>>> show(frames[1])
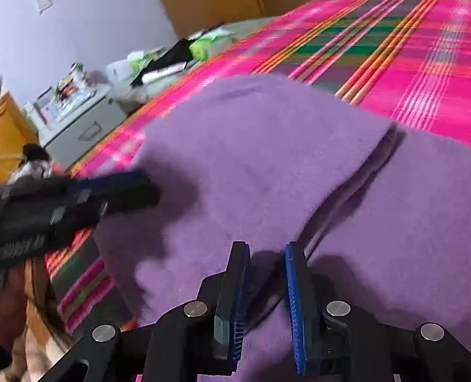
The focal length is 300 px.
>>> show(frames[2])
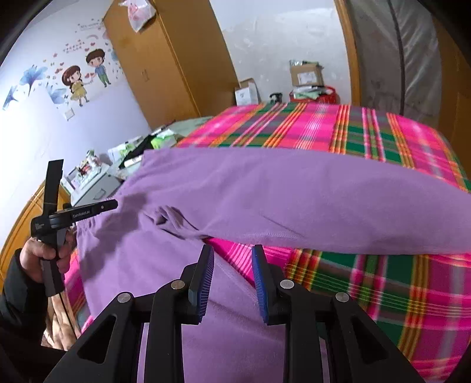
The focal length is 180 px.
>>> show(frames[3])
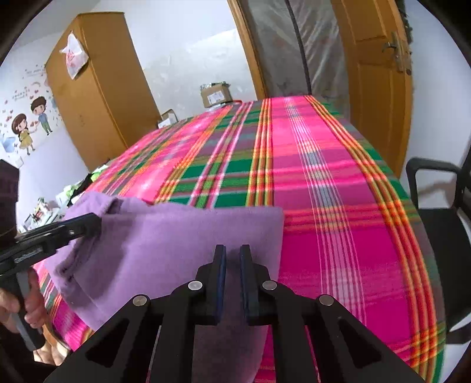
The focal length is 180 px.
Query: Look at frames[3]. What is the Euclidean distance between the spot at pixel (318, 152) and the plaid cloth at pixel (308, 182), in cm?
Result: 6.9 centimetres.
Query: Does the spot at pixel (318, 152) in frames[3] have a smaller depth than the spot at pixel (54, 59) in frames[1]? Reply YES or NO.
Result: YES.
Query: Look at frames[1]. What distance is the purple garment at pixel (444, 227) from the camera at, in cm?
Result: 11.7 centimetres.
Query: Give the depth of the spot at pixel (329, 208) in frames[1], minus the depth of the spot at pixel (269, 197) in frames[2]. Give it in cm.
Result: -8.9 centimetres.
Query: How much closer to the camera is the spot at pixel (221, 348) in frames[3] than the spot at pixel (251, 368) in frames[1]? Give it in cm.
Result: 2.9 centimetres.
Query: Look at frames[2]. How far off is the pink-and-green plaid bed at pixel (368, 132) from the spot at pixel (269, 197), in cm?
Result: 27.6 centimetres.
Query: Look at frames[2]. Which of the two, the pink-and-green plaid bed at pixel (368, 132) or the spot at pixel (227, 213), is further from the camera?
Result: The pink-and-green plaid bed at pixel (368, 132).
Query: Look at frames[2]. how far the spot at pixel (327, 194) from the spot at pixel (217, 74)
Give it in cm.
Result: 140.0 centimetres.
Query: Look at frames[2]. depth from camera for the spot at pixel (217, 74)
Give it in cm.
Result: 116.9 centimetres.
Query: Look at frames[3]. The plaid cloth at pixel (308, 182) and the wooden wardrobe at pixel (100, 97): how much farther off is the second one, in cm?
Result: 69.8 centimetres.
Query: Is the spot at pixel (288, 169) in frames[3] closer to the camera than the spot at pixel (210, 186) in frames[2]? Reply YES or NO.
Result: YES.
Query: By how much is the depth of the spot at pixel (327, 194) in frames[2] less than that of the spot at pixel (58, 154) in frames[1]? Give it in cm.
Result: 95.0 centimetres.
